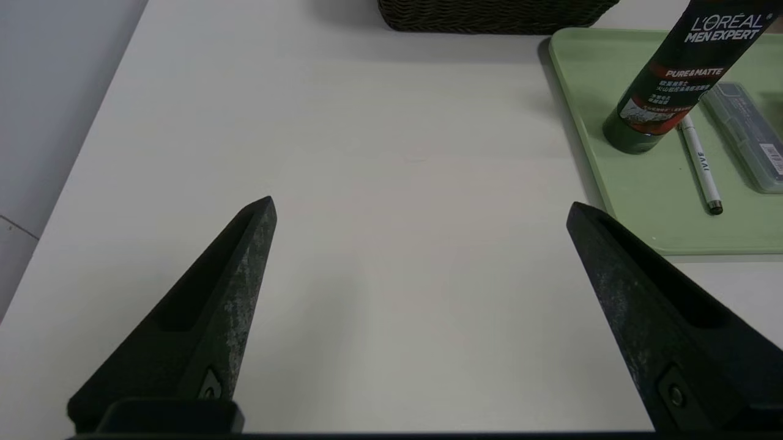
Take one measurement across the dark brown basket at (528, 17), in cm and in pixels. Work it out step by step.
Real size ≈ 22.6 cm
Opposite edges: (383, 17), (599, 17)
Apparent size = 599 - 383 = 216 px
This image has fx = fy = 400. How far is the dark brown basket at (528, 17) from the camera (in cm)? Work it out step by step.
Distance from the camera = focal length × real size / apparent size = 400 × 22.6 / 216 = 41.9 cm
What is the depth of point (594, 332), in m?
0.268
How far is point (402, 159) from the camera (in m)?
0.331
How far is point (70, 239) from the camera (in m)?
0.278
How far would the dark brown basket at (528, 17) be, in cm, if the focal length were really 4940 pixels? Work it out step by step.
Distance from the camera = focal length × real size / apparent size = 4940 × 22.6 / 216 = 516.9 cm
